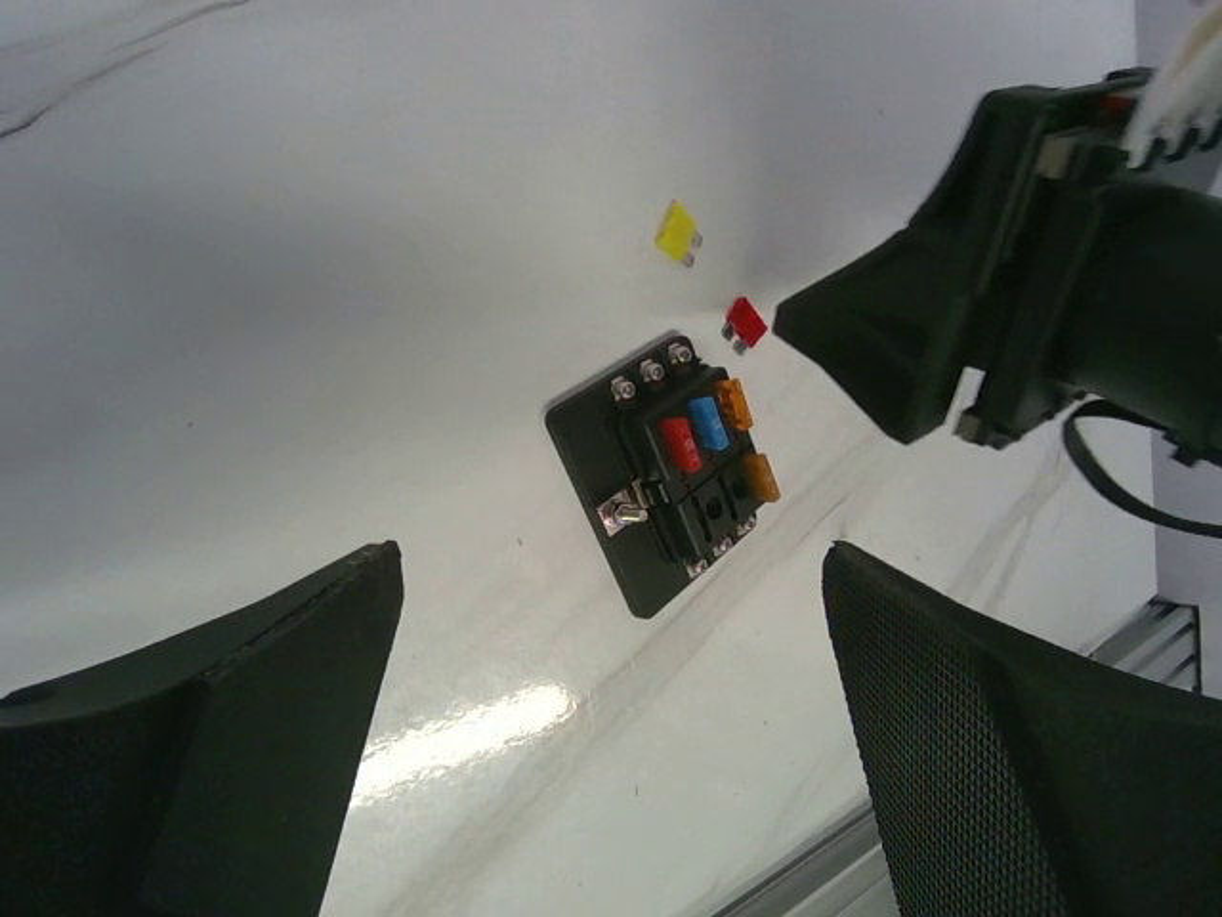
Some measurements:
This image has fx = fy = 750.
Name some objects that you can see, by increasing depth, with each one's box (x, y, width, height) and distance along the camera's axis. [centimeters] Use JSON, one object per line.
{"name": "red blade fuse", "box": [659, 416, 44, 58], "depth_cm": 25.5}
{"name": "black fuse box", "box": [546, 334, 233, 283], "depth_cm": 25.8}
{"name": "blue blade fuse", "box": [689, 397, 40, 54], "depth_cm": 26.2}
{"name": "yellow blade fuse", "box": [714, 378, 40, 54], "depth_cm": 26.8}
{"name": "yellow blade fuse", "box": [743, 453, 38, 49], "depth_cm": 28.3}
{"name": "yellow blade fuse", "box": [655, 201, 48, 66], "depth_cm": 28.6}

